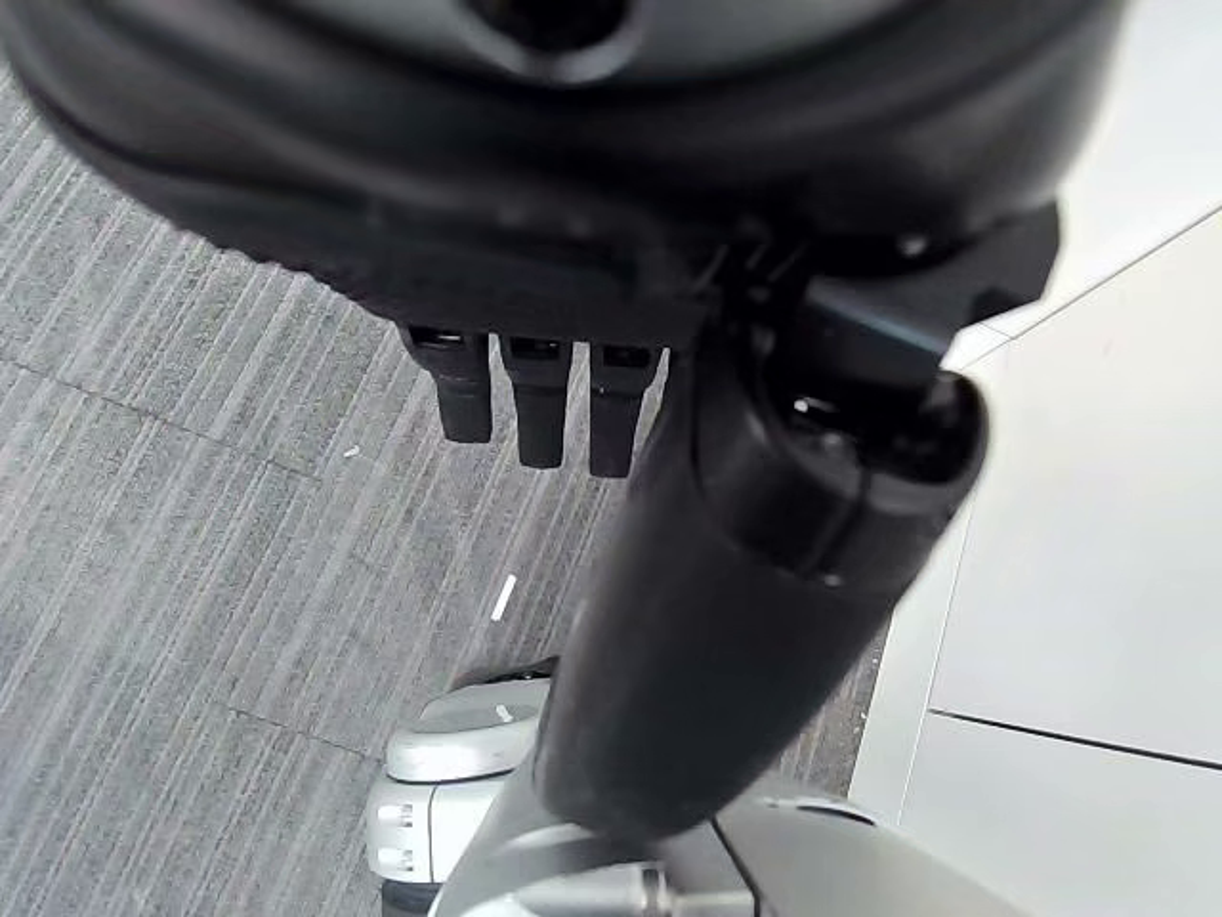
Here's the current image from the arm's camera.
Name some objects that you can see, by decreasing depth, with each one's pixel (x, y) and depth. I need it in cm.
- white cabinet: [1087, 600]; 44.0 cm
- white cabinet: [1054, 828]; 39.1 cm

